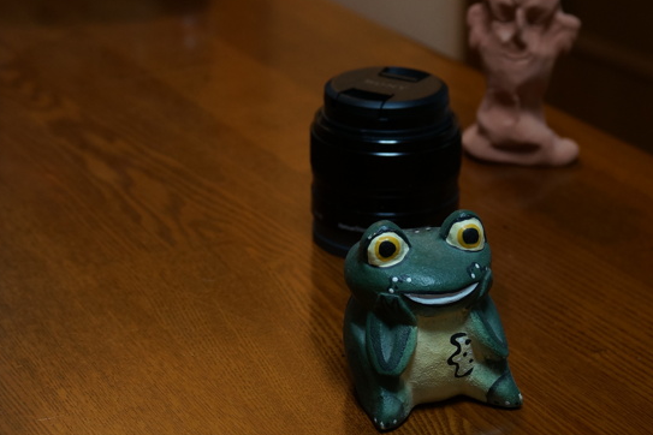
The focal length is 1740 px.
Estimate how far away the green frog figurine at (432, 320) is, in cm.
60.7
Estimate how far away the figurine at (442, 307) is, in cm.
60.7
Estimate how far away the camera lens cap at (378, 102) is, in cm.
72.5
